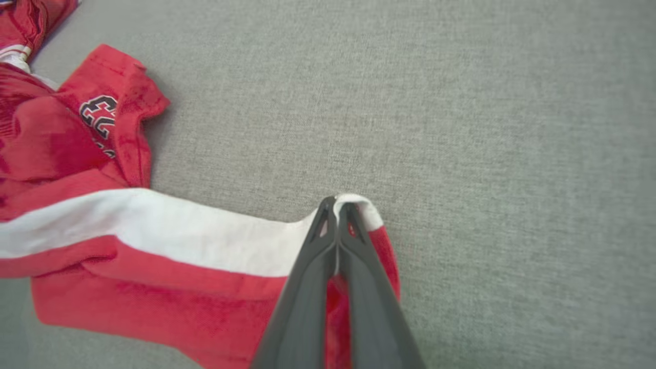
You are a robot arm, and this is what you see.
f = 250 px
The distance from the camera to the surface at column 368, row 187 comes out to 12 centimeters.
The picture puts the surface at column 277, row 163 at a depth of 14 centimeters.
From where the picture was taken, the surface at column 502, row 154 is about 11 centimeters away.
